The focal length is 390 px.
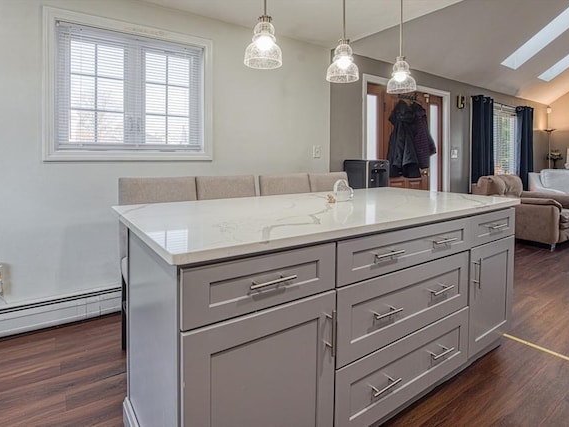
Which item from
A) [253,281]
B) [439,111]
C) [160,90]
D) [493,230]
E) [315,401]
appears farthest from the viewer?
[439,111]

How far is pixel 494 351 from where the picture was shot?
220 centimetres

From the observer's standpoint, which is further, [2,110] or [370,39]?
[370,39]

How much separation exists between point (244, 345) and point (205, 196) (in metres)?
1.40

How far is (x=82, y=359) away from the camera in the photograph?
6.96 ft

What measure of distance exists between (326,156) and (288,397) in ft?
9.76

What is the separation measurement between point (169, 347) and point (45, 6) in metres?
2.41

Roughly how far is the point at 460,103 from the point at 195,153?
4.34 m

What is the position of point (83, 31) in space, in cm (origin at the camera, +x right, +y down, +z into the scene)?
(-132, -120, 255)

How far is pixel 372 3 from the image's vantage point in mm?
2821

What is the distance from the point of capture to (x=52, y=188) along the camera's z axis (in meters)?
2.50

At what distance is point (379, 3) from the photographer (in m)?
2.82

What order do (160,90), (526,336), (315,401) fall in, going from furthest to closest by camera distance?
(160,90)
(526,336)
(315,401)

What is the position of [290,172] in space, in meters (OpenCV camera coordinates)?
(0.06, -0.38, 3.63)

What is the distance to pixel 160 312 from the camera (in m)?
1.12

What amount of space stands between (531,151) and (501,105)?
1.29 m

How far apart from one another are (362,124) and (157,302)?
3.59 metres

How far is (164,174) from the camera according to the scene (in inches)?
115

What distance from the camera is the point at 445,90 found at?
543 cm

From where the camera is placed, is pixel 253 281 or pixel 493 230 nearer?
pixel 253 281

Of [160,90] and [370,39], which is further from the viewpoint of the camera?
[370,39]

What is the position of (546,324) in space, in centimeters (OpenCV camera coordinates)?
(174, 74, 258)

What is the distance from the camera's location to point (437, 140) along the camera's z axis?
5.47 metres
